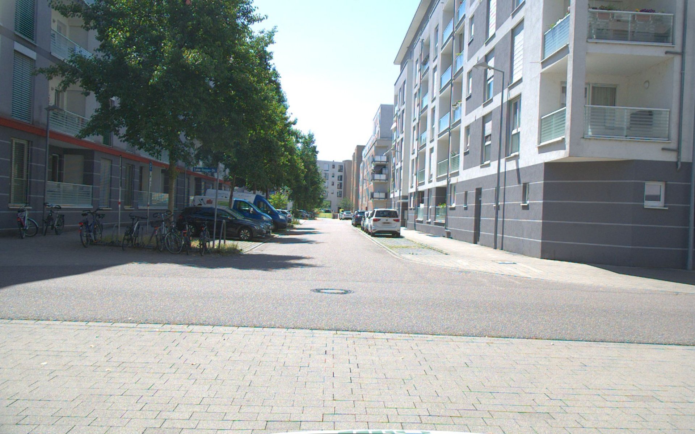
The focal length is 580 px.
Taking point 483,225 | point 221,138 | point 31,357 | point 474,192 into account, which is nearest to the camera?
point 31,357

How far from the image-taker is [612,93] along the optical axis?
69.5 ft

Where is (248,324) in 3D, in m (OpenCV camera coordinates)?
(-1.32, 1.33, 7.35)

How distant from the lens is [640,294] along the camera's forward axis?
39.2 ft

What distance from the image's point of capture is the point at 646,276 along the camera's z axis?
15.5 m

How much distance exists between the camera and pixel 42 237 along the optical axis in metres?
20.5

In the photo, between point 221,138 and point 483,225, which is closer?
point 221,138

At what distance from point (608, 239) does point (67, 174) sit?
2306cm

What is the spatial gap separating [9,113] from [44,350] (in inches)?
670

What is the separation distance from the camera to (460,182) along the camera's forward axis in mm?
32466

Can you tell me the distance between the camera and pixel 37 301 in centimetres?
829

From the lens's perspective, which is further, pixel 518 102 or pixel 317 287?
pixel 518 102

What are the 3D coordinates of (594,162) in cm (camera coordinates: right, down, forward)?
(770, -154, 1863)

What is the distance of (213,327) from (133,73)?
44.7 feet

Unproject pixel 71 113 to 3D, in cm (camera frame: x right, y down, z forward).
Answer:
(-1176, -398, 2442)

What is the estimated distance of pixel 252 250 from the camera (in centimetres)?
2252

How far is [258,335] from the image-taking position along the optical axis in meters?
6.78

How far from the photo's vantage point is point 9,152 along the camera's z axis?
19.7 meters

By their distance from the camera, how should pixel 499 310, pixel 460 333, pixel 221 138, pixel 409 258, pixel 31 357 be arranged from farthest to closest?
1. pixel 221 138
2. pixel 409 258
3. pixel 499 310
4. pixel 460 333
5. pixel 31 357

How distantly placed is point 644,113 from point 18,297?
56.2 feet

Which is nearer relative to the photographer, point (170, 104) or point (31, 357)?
point (31, 357)

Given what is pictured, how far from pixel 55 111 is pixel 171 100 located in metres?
6.19

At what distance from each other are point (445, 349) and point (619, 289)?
8.03 metres
